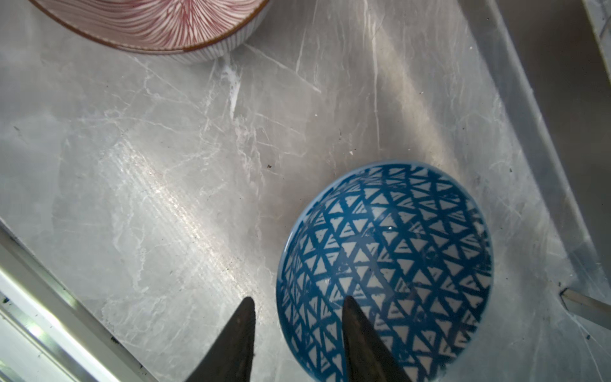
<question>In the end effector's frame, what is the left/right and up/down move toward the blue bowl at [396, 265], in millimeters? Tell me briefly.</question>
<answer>Shift 67 millimeters to the right and 24 millimeters down.</answer>
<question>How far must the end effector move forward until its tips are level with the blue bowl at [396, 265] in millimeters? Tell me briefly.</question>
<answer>Close to 48 millimeters.</answer>
